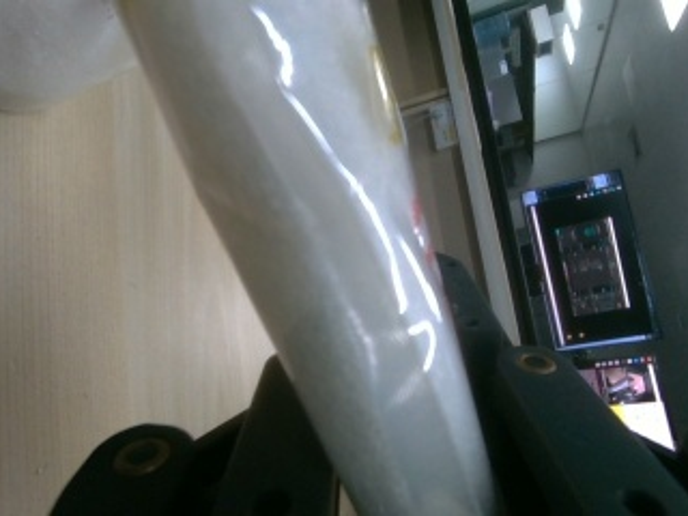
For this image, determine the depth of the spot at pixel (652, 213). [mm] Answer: 3604 mm
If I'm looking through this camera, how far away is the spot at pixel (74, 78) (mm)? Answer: 164 mm
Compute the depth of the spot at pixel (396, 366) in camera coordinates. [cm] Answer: 6.0 cm
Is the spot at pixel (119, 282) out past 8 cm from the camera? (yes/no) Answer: yes
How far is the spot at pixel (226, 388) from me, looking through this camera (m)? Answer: 0.261 m
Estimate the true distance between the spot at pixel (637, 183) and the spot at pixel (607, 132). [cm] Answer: 47.5 cm
